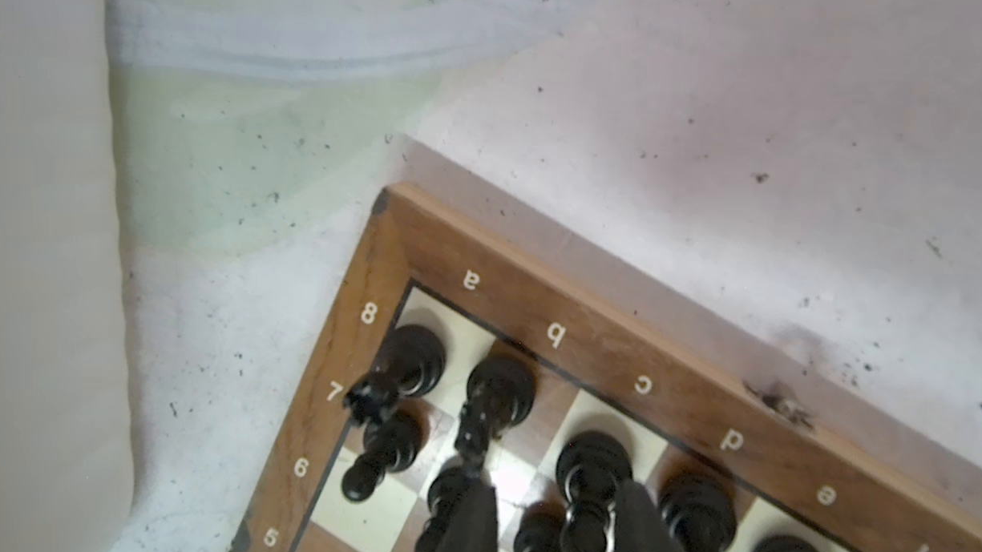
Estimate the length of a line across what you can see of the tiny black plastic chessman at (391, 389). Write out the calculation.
Real size ≈ 2.7 cm
Opposite edges: (367, 424), (431, 332)
Size in the image = √((431 - 367)² + (424 - 332)²) = 112 px
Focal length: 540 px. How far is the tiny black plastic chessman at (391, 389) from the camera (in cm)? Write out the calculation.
Depth = focal length · real size / size in the image = 540 · 2.7 / 112 = 13.0 cm
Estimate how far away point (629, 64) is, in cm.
14.2
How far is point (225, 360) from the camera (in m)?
0.175
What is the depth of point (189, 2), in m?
0.160
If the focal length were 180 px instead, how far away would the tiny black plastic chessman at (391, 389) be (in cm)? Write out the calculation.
Depth = focal length · real size / size in the image = 180 · 2.7 / 112 = 4.3 cm
